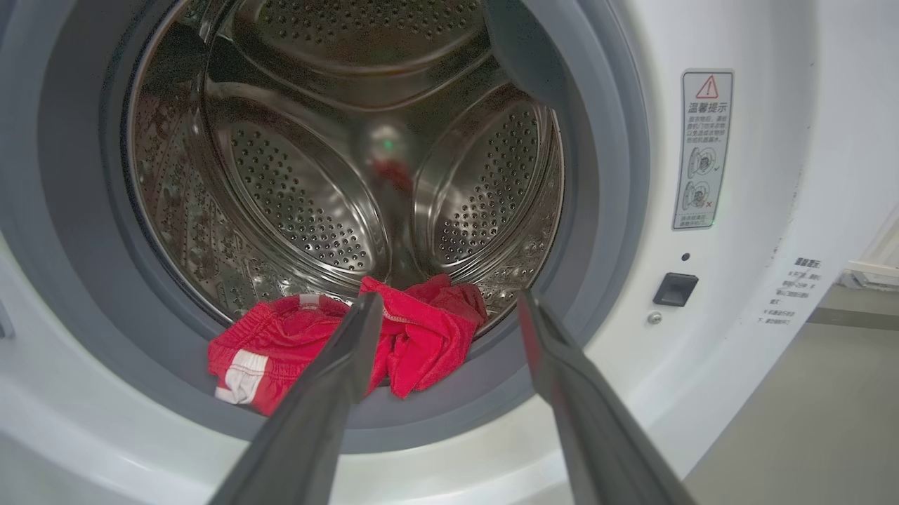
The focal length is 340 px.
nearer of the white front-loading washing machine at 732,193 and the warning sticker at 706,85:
The warning sticker
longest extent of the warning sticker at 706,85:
7.9 cm
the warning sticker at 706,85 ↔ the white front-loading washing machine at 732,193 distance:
6.1 cm
